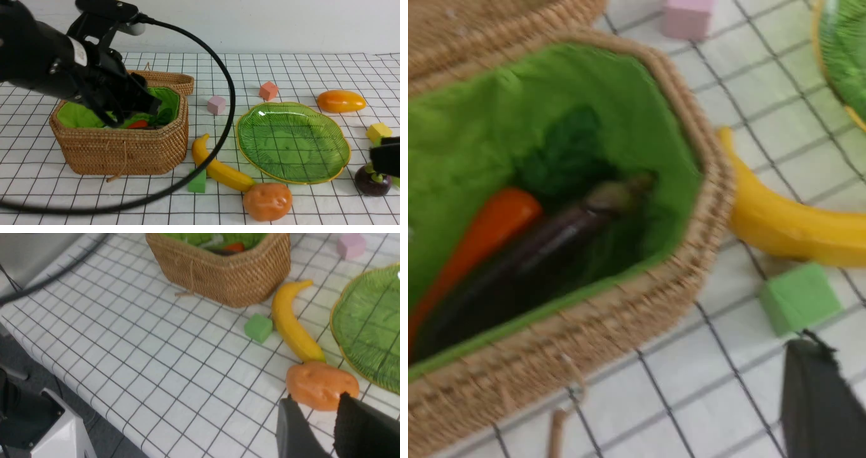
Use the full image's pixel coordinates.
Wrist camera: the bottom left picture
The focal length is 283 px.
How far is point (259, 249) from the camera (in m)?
0.431
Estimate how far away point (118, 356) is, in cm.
56.4
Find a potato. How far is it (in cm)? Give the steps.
Position in the image: (321, 384)
Edges: (312, 408), (330, 365)
Size in pixels = √((330 - 312)² + (408 - 365)²) = 47 px
True size ≈ 6.2 cm
Depth = focal length × true size / size in pixels = 283 × 6.2 / 47 = 37.3 cm
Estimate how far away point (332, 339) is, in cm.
45.6
